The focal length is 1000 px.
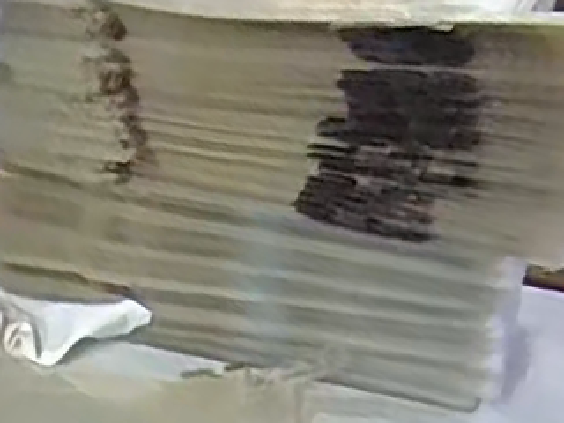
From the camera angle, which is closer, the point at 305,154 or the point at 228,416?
the point at 305,154

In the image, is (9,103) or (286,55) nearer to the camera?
(286,55)

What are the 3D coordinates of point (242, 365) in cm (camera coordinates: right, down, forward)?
(-2.4, 9.2, 59.9)

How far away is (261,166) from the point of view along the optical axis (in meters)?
0.532

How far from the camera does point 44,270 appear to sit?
2.035 ft

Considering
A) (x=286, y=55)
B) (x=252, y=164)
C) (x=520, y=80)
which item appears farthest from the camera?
(x=252, y=164)

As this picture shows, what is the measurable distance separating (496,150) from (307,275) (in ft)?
0.474

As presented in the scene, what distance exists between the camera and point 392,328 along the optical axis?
22.08 inches

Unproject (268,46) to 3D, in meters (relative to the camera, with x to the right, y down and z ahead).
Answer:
(-0.007, -0.081, 0.488)

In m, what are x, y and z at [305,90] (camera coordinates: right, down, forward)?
(0.011, -0.058, 0.482)

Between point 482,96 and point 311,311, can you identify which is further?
point 311,311

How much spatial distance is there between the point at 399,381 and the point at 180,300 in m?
0.134

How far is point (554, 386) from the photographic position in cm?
58.1

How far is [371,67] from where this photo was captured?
46.3 cm

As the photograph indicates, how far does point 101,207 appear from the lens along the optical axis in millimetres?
602

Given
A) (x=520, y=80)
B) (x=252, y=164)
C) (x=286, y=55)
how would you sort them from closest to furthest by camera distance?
1. (x=520, y=80)
2. (x=286, y=55)
3. (x=252, y=164)

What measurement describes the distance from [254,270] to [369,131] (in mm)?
129

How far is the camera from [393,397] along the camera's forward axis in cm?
57.3

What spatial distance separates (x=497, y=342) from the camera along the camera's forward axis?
54.8cm

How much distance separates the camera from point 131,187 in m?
0.585

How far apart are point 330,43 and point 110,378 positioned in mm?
255

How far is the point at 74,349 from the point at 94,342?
0.043 ft

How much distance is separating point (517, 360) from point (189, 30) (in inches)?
10.83
